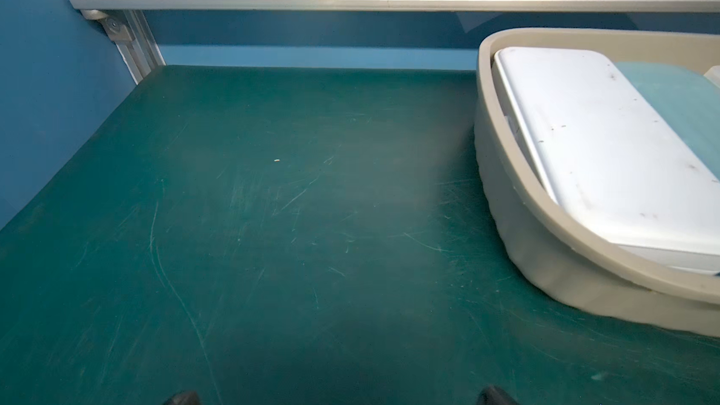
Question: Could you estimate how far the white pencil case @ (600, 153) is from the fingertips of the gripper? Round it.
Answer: 20 centimeters

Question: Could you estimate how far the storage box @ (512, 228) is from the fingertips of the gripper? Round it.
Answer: 14 centimeters

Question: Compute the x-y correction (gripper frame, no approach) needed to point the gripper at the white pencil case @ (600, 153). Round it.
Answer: right by 16 centimeters, then up by 4 centimeters

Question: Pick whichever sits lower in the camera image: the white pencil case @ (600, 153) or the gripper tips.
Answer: the gripper tips

